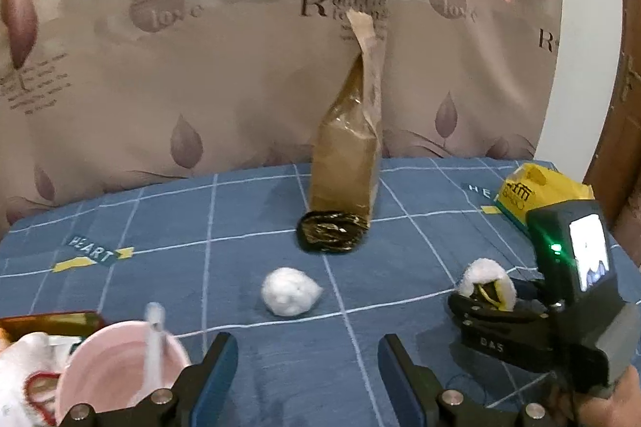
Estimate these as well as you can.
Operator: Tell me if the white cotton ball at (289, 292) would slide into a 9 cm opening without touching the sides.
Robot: yes
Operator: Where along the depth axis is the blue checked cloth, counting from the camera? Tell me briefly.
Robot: Maybe 33 cm.
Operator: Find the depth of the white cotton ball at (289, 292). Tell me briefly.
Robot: Close to 23 cm.
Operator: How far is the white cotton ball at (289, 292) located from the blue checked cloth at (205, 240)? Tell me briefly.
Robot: 15 cm
